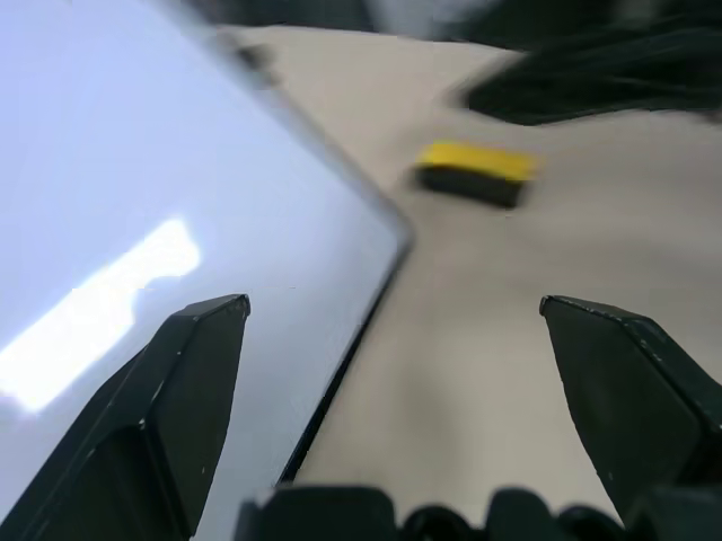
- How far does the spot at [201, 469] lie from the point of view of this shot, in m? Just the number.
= 0.072
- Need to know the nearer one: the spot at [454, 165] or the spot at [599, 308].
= spot at [599, 308]
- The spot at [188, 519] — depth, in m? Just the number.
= 0.067
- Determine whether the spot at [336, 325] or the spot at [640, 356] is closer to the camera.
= spot at [640, 356]
